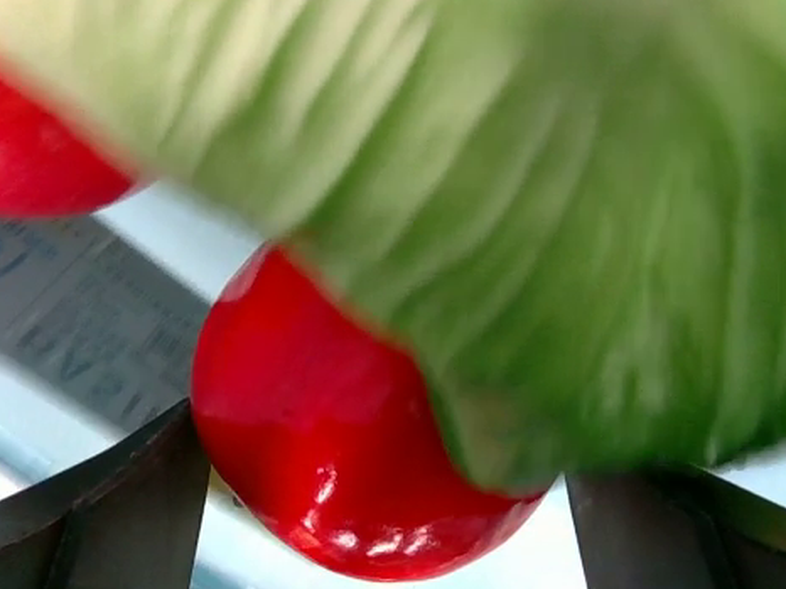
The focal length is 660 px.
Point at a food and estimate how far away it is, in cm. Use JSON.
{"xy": [311, 409], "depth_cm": 10.8}
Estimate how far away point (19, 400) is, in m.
0.130
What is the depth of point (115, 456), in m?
0.106
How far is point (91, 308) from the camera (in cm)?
14.6
